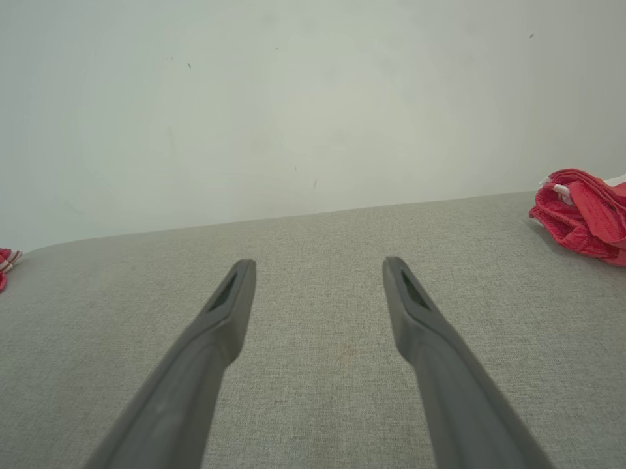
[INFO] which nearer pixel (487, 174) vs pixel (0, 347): pixel (0, 347)
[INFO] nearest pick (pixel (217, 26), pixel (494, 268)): pixel (494, 268)
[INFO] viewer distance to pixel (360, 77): 55.9 centimeters
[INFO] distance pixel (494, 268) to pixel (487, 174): 36.7 centimeters
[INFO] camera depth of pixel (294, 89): 58.5 centimeters
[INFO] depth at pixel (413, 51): 53.1 centimeters
